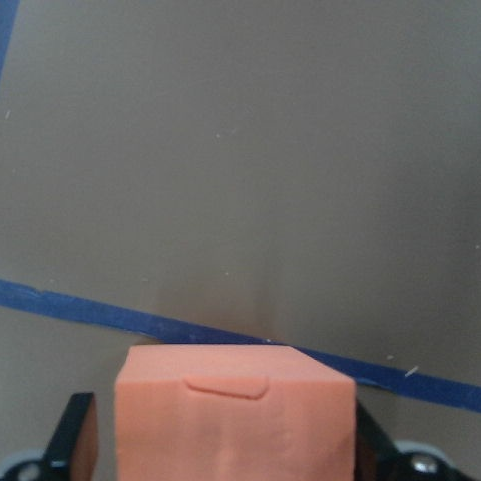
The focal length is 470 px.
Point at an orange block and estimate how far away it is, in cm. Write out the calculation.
Location: (210, 411)
Endpoints: (115, 412), (354, 412)
Size in pixels = 354 - 115 = 239 px
True size ≈ 6.1 cm
Distance from the camera = focal length · true size / size in pixels = 470 · 6.1 / 239 = 12.0 cm
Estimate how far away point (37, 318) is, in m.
0.179
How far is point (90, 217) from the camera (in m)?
0.181
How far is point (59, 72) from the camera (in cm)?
18.5
